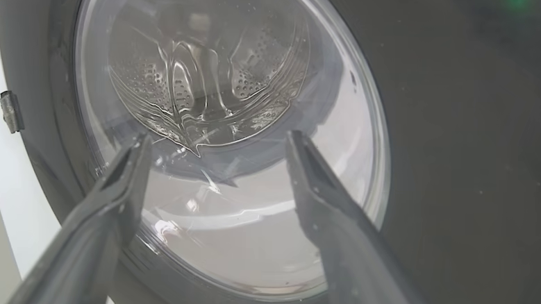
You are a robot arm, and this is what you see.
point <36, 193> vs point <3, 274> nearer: point <36, 193>
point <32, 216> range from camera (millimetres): 456
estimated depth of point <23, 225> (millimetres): 462
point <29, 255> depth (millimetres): 491
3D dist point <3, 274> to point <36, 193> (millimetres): 406
